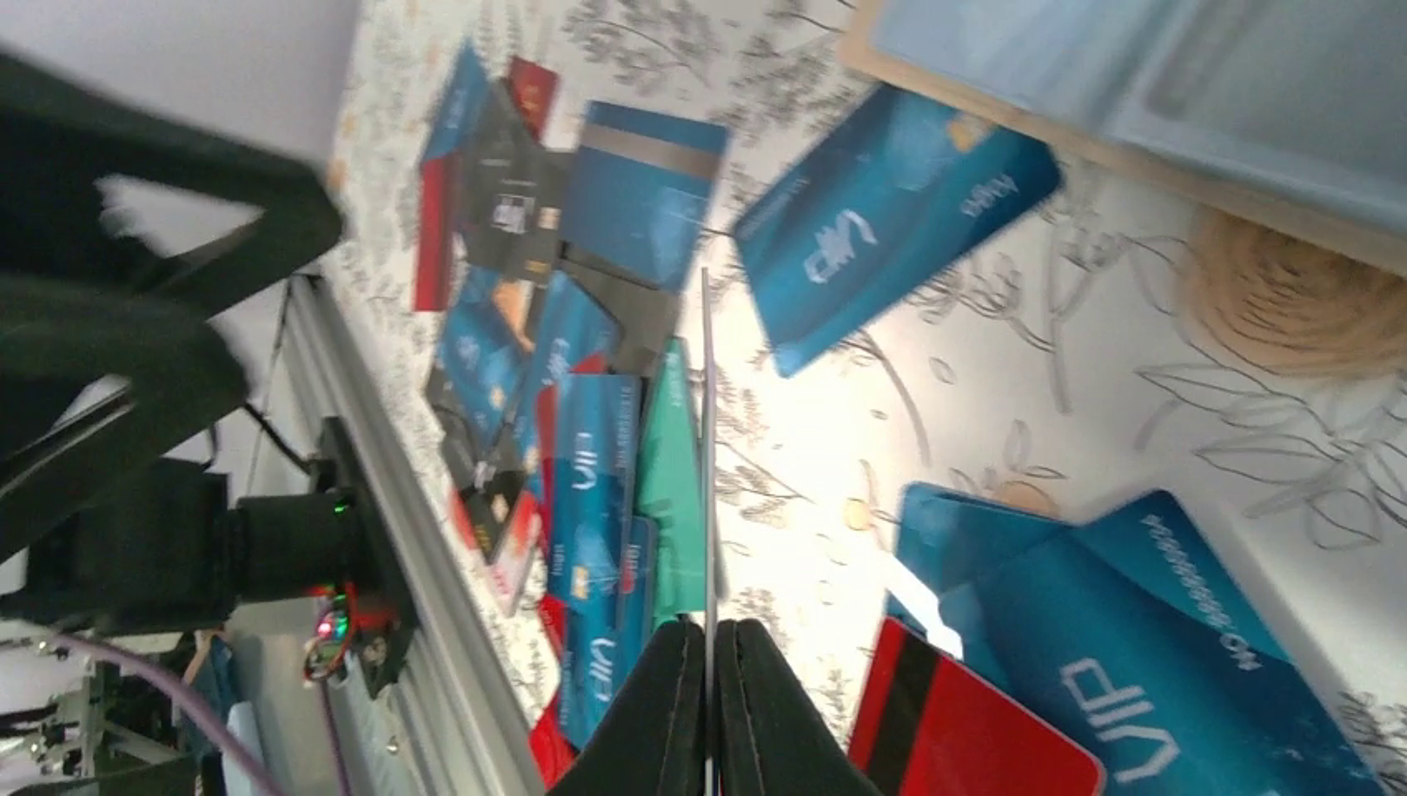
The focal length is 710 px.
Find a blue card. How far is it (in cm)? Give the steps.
Pixel: (921, 178)
Endpoints: (752, 289), (987, 125)
Span in the image = √((987 − 752)² + (289 − 125)²) = 287 px
Physical span ≈ 7.5 cm
Depth = focal length × physical span / span in the image = 710 × 7.5 / 287 = 18.6 cm
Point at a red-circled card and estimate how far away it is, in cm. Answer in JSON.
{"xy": [944, 742], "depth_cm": 15.1}
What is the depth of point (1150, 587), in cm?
12.6
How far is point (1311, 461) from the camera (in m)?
0.11
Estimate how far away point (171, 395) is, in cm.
10.2
